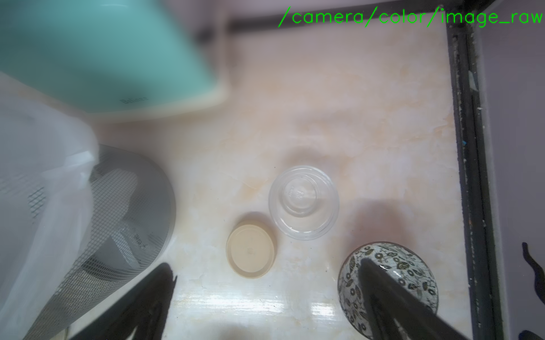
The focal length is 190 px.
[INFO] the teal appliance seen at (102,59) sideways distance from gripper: Left by 18.7 cm
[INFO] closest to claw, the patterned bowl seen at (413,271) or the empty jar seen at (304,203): The empty jar
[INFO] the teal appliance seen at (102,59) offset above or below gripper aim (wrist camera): Up by 9.0 cm
